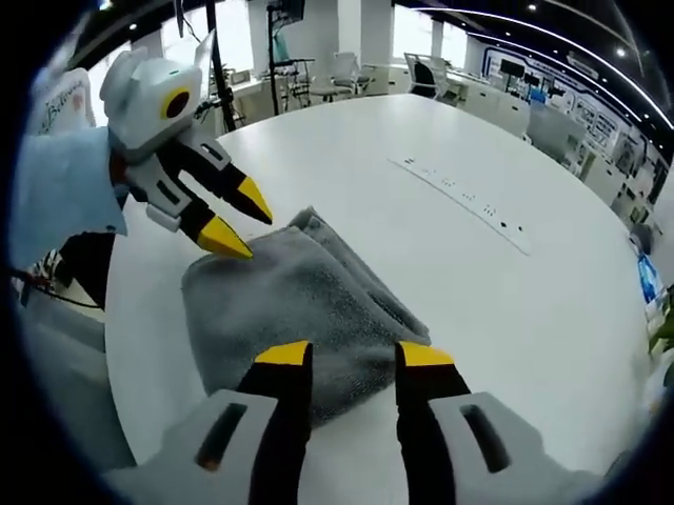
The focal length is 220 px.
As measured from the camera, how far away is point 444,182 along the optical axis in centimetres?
32.9

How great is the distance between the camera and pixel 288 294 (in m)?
0.165

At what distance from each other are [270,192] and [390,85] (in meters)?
4.065

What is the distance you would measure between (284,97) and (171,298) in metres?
2.368

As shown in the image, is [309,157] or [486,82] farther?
[486,82]

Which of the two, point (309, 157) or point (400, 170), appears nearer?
point (400, 170)

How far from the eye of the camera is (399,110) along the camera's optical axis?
0.611m

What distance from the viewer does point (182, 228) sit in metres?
0.138

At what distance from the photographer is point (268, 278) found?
17.6 centimetres

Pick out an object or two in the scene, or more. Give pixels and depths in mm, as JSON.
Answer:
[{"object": "table", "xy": [528, 316], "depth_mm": 175}, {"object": "socket strip", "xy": [463, 199], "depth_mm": 302}]

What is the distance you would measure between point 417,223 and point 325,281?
0.157 meters

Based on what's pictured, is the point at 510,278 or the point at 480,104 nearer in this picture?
the point at 510,278

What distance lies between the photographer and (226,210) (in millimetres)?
296

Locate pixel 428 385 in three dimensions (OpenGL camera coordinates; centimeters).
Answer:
(3.0, -5.2, -6.6)

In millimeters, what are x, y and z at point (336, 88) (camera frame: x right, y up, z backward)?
(-138, 2168, -2511)

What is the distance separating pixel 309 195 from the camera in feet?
1.017

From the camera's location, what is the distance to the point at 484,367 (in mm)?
149

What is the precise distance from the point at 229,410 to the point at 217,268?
15.9cm
